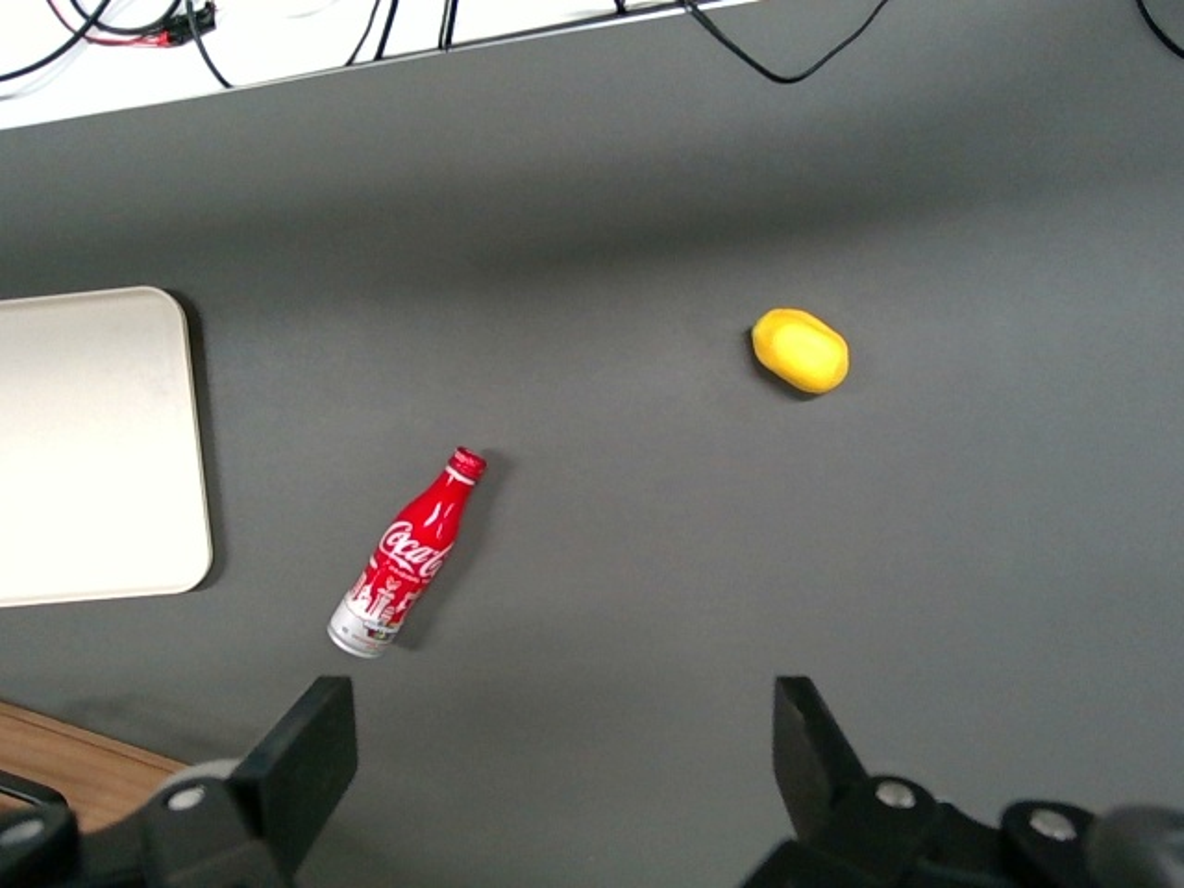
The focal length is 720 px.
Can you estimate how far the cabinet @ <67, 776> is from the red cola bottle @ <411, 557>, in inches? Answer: Roughly 13.4 inches in a straight line.
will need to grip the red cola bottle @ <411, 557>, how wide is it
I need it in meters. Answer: I'd say 0.052 meters.
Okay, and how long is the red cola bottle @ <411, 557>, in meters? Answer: Around 0.194 meters, longest side.
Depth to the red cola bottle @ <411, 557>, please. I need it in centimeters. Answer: Approximately 57.2 centimeters.
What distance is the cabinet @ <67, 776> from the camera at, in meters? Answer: 0.581 meters from the camera.
